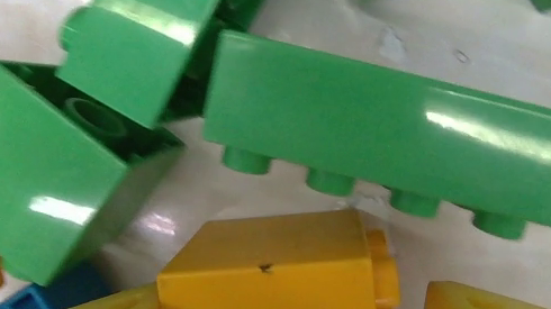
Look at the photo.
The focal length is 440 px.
If you're looking at the yellow lego @ (277, 305) in the image and want to look at the green brick @ (437, 142) next, which way do you shift your gaze, right or left? right
Should a rope on the green brick @ (437, 142) be pulled leftwards to centre it in the frame? yes
In OpenGL-style texture coordinates with v = 0 at the bottom of the image, which has the greater v, the green brick @ (437, 142) or the yellow lego @ (277, 305)? the green brick
